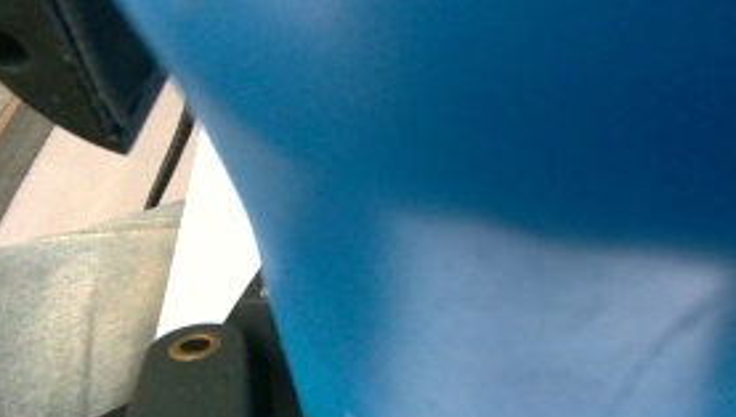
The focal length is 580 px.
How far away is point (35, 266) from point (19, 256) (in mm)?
19

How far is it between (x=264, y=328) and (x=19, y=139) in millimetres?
1516

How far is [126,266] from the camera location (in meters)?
0.421

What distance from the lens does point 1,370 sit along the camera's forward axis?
0.360m

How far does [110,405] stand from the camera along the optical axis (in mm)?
370

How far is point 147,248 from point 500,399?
0.412 m

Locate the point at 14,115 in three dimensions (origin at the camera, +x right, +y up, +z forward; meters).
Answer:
(-0.822, 0.218, 1.440)

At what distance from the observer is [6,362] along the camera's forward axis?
364 mm

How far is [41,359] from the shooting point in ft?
1.219

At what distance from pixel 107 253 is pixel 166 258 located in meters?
0.040

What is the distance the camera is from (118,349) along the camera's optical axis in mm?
387

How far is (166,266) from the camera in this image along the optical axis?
42.4 cm

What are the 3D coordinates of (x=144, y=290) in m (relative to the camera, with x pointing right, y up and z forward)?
(-0.151, -0.056, 0.412)

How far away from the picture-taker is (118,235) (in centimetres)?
44.0

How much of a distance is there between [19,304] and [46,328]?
0.025m

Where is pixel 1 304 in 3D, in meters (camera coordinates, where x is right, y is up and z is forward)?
(-0.230, -0.061, 0.388)

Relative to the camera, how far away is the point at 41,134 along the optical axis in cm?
139.3
